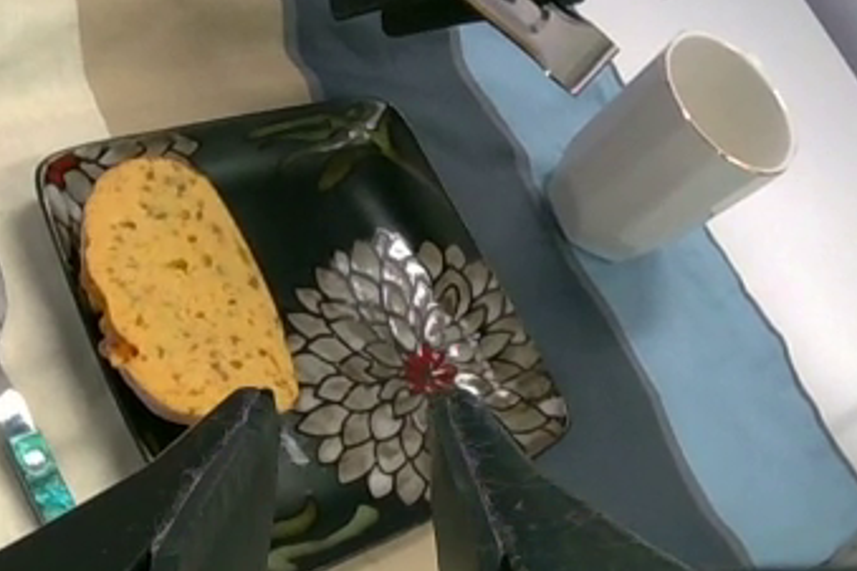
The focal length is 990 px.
Query: What distance separates the plate @ [393, 306] from the camera, in inches? Roughly is fine.
Result: 18 inches.
